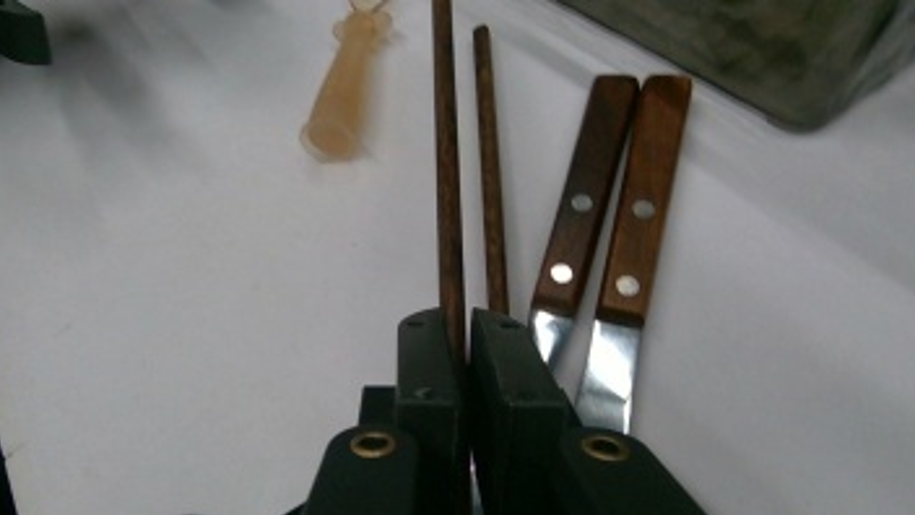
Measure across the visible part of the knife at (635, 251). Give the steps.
Physical span ≈ 1.2 cm
Endpoints: (612, 247), (656, 255)
Span in pixels = √((656 − 612)² + (255 − 247)²) = 45 px
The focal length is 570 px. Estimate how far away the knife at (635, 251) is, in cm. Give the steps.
Distance from the camera = focal length × physical span / span in pixels = 570 × 1.2 / 45 = 15.2 cm
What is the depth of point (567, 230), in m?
0.17
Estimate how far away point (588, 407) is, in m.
0.15
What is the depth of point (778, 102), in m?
0.18
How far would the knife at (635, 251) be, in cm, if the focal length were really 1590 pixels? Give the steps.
Distance from the camera = focal length × physical span / span in pixels = 1590 × 1.2 / 45 = 42.4 cm
